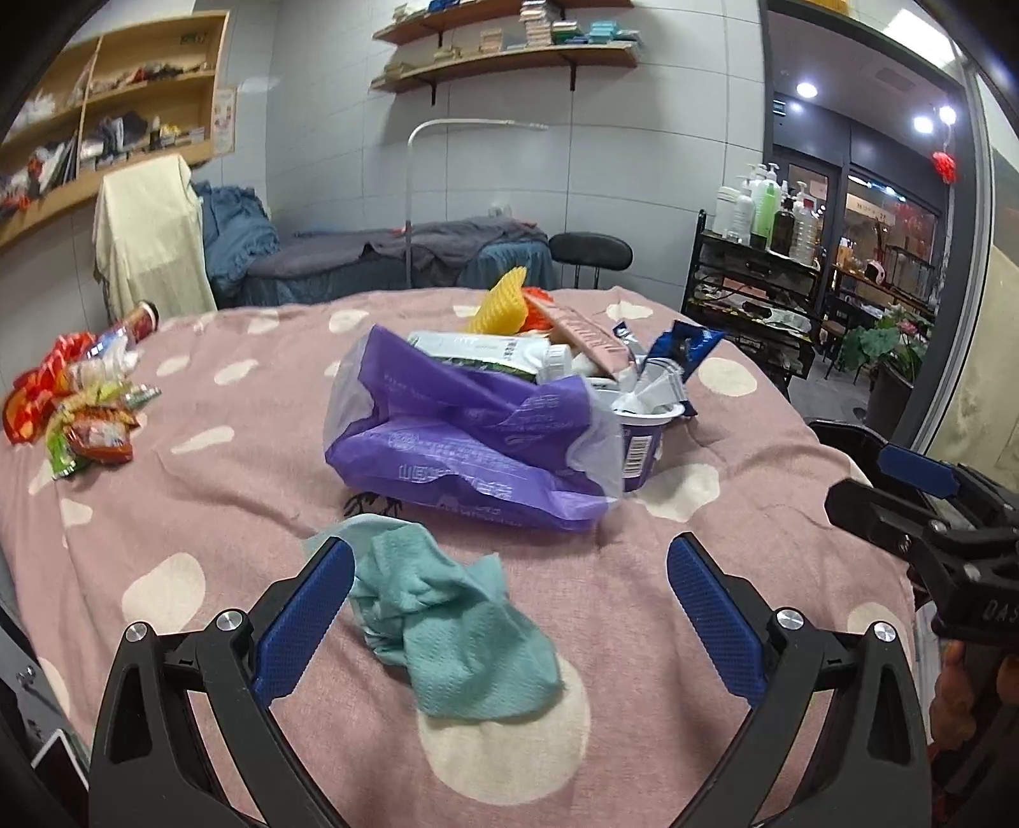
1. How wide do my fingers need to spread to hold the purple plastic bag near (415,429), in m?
0.073 m
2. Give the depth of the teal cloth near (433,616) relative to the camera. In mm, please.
128 mm
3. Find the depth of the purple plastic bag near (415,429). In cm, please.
19.6 cm
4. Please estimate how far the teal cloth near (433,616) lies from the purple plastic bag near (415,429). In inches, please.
3.8 in
